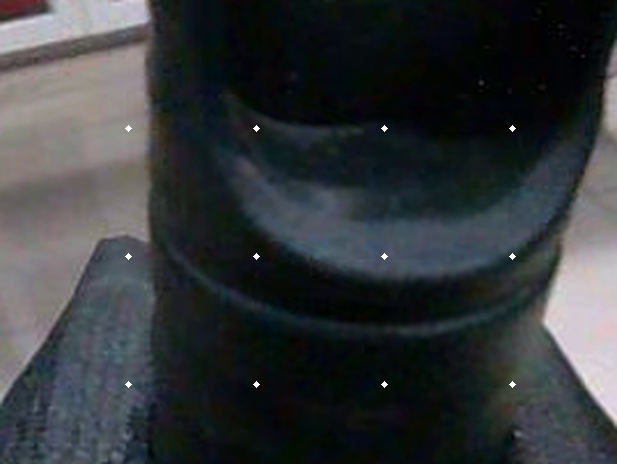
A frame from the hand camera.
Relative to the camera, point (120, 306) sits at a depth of 7.5 centimeters.
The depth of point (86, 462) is 6.0 centimeters.
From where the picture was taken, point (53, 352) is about 7.2 centimeters away.
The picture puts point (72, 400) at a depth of 6.5 centimeters.
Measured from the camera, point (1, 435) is 6.4 centimeters away.
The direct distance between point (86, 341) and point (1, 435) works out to 1.0 centimeters.
